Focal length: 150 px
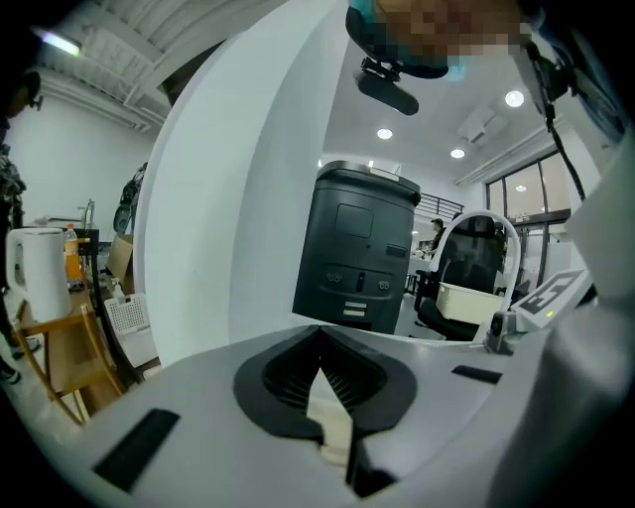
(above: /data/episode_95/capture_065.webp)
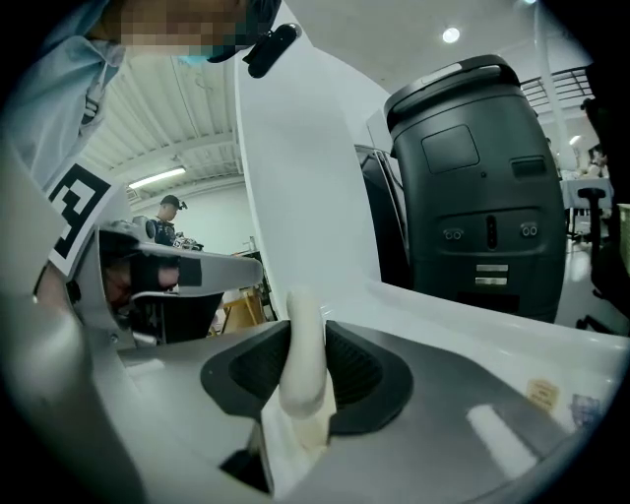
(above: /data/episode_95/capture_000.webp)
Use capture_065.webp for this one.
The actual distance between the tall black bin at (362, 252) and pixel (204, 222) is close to 561 mm.
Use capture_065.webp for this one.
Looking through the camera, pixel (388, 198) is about 595 mm away.
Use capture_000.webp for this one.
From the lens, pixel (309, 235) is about 257 mm away.
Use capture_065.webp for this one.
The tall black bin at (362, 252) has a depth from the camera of 602 mm.
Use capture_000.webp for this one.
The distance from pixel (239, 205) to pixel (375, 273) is 3731 mm.
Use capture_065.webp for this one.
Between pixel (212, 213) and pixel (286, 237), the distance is 125 mm.
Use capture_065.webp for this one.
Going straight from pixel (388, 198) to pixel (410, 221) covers 158 mm.
